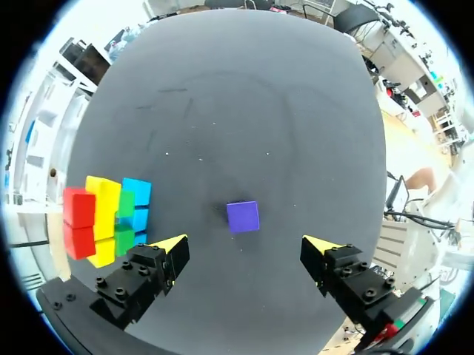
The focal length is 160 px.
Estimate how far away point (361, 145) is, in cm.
19.0
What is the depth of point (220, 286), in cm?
16.9
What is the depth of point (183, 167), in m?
0.19
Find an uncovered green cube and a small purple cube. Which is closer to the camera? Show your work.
Uncovered green cube: pixel (124, 236), depth ≈ 12.9 cm
Small purple cube: pixel (242, 214), depth ≈ 15.1 cm
Comparison: 12.9 < 15.1
Closer: uncovered green cube
